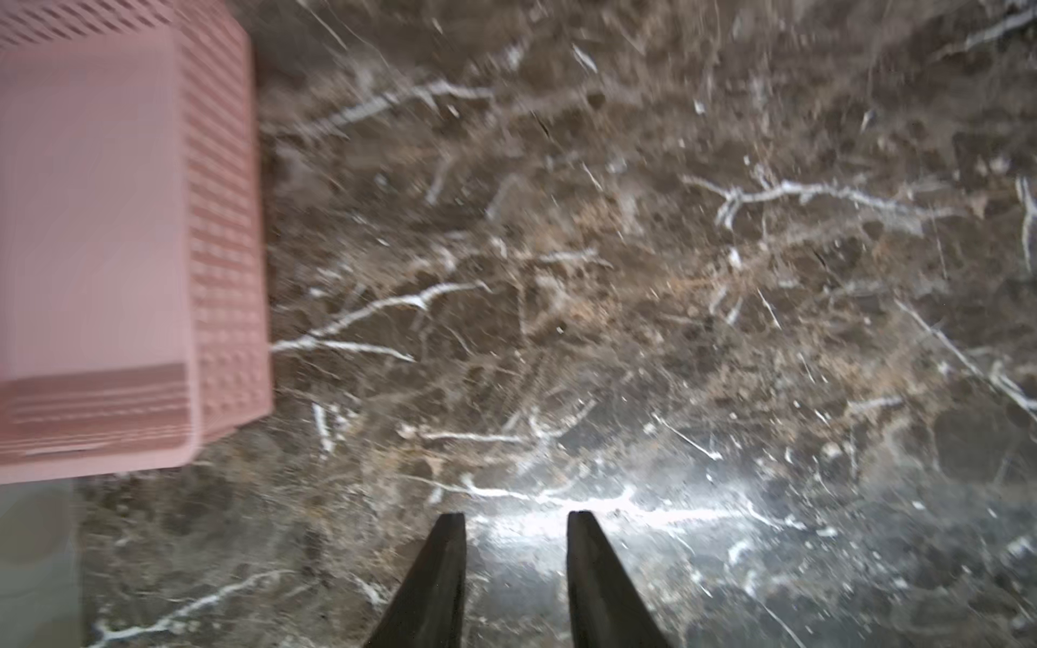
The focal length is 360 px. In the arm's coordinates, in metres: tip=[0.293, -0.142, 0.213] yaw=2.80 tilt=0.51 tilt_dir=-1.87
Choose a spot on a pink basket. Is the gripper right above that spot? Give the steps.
Pink basket: at (135, 349)
Where the gripper would land: (520, 400)
Offset right in the image ~ -0.328 m
Offset up in the image ~ 0.043 m
Image right, in the arm's axes = (cos(yaw), sin(yaw)) = (cos(2.80), sin(2.80)) = (-0.942, 0.335)
Image up, in the arm's axes = (-sin(yaw), cos(yaw)) = (-0.335, -0.942)
Move = offset right * image right + offset up * image up = -0.328 * (-0.942, 0.335) + 0.043 * (-0.335, -0.942) = (0.295, -0.150) m
Target = tip + move = (0.293, -0.142) + (0.295, -0.150) = (0.588, -0.292) m
Distance to move = sqrt(0.295**2 + (-0.150)**2) = 0.331 m
Lined up (within 0.02 m)? 0.331 >= 0.02, so no
